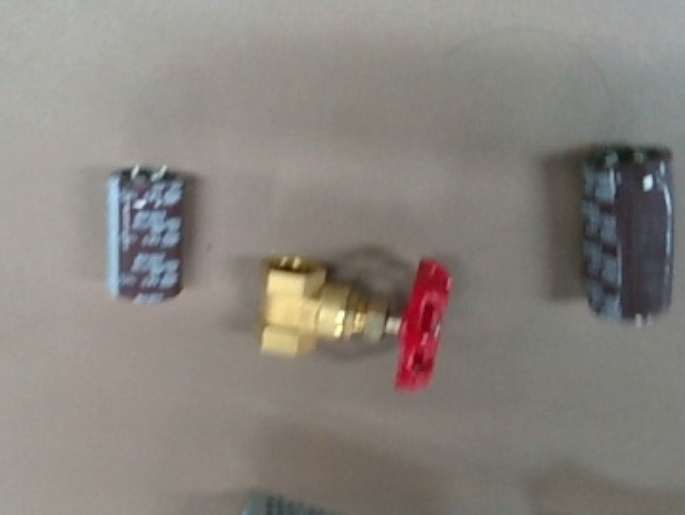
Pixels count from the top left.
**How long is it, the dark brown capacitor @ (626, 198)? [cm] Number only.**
6.6

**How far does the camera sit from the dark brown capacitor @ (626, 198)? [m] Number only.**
0.270

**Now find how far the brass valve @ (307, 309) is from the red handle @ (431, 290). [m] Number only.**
0.049

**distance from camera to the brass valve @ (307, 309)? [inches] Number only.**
11.5

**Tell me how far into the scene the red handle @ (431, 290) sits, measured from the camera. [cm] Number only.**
27.1

